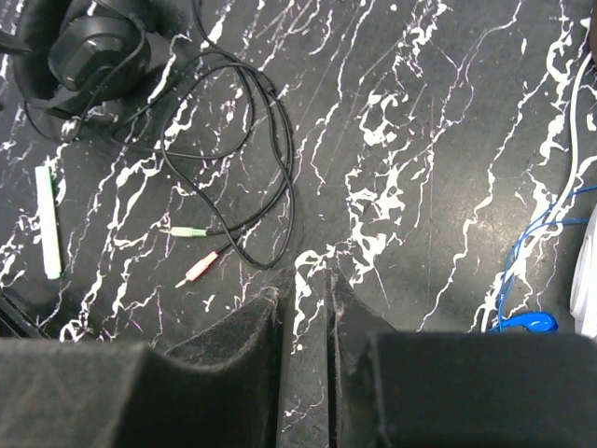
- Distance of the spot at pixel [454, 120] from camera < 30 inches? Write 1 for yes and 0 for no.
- 1
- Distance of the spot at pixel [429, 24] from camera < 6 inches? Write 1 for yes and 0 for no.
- 0
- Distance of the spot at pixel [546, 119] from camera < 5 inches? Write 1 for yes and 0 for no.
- 0
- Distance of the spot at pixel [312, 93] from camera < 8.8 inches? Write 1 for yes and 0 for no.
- 0
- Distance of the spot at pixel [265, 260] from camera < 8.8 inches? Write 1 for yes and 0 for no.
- 0
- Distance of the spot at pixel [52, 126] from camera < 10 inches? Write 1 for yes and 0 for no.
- 0
